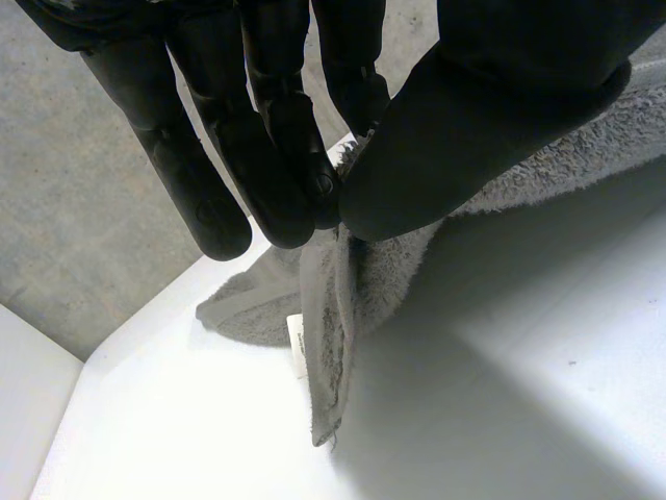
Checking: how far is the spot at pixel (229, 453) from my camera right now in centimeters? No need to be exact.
26 cm.
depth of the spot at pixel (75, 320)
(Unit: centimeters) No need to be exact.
64 cm.
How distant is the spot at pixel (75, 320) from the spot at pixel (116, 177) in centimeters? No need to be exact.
24 cm.
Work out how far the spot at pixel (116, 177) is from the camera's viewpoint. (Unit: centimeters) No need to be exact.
60 cm.
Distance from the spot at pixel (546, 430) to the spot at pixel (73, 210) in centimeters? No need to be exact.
65 cm.
